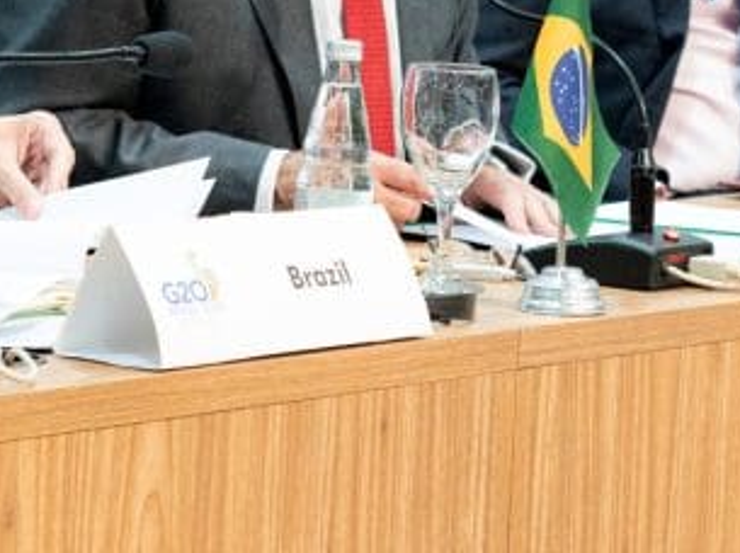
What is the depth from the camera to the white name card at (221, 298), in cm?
311.3
